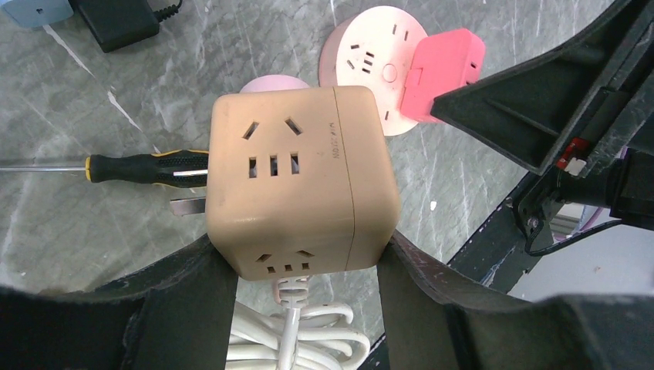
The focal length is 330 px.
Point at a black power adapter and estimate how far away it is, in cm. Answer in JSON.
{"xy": [121, 21], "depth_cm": 18.1}
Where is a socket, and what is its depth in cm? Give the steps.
Location: (303, 196)
Endpoints: (206, 190), (393, 176)
Size in pixels = √((393 - 206)² + (190 - 176)²) = 188 px
Actual size ≈ 5.9 cm
Distance = focal length × actual size / size in pixels = 330 × 5.9 / 188 = 10.4 cm
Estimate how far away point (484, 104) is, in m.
0.203
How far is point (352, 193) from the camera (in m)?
0.102
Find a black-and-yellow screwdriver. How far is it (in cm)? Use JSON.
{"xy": [142, 169], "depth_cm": 20.3}
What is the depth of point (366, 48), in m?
0.252
